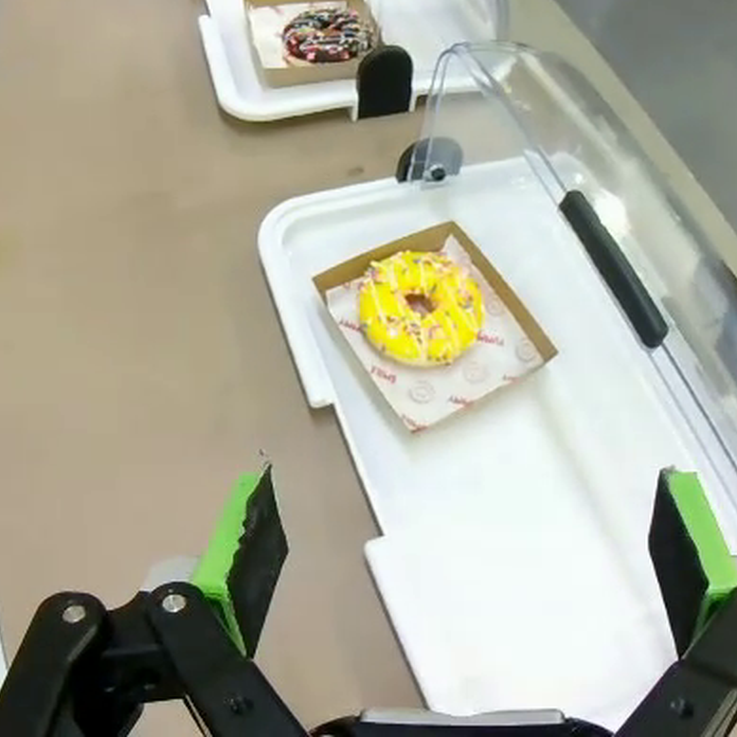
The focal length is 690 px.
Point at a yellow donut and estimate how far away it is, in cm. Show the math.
Position in the image: (415, 281)
Edge pixels: (360, 308), (482, 308)
Span in the image = 482 − 360 = 122 px
Actual span ≈ 9.0 cm
Distance = focal length × actual span / span in the image = 690 × 9.0 / 122 = 50.9 cm
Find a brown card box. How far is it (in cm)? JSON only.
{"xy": [292, 74], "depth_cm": 62.8}
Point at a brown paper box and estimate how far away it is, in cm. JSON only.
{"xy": [427, 239], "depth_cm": 54.0}
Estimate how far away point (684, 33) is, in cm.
258.5
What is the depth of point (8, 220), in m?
0.516
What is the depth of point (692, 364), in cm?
32.9
